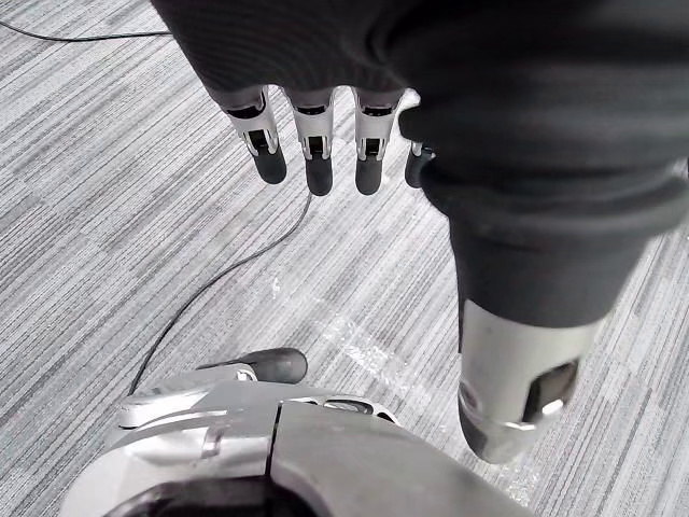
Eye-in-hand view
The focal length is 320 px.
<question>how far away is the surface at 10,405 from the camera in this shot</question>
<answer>about 48.1 centimetres</answer>
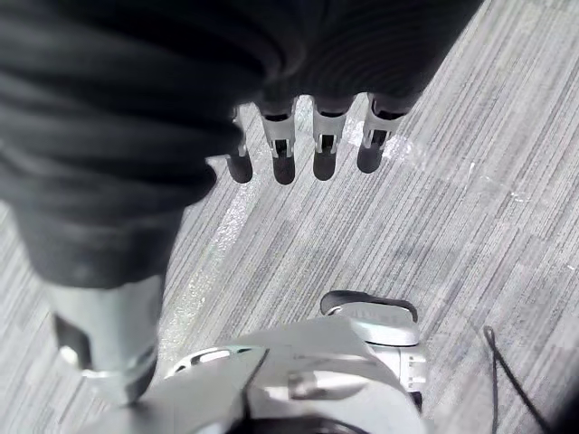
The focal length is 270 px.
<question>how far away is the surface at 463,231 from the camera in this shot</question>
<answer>about 53.0 centimetres</answer>
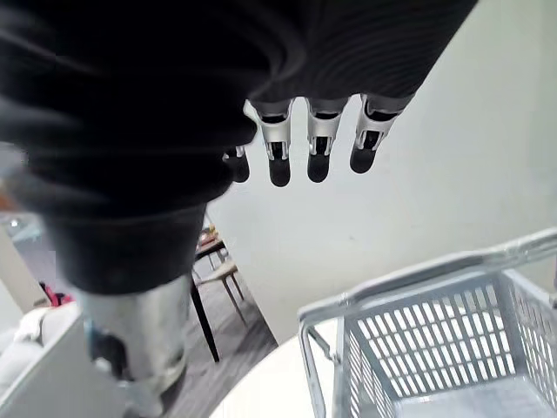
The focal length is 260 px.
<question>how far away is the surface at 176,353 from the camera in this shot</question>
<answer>about 7.5 centimetres</answer>
